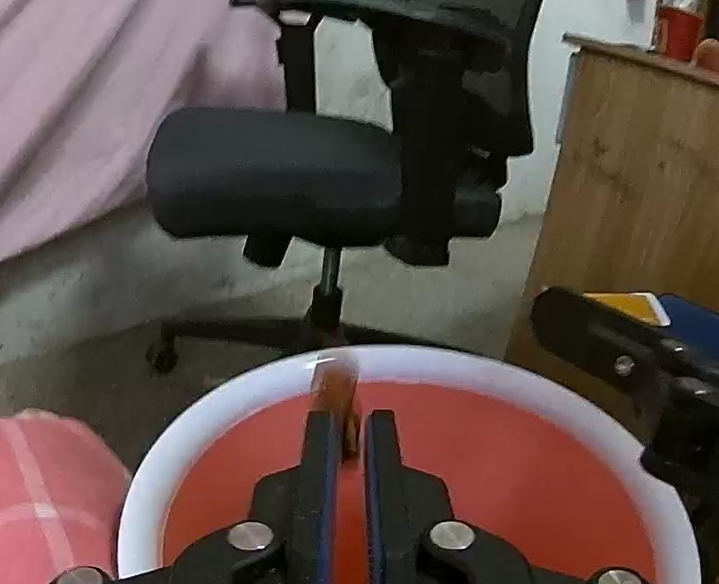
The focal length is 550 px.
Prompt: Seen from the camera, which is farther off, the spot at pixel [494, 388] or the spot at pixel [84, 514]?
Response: The spot at pixel [494, 388].

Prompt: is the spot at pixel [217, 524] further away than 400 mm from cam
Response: No.

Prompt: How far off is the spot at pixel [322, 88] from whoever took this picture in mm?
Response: 1210 mm.

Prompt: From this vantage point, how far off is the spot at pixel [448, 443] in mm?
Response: 340 mm.

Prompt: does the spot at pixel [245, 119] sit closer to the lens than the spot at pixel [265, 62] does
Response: Yes.

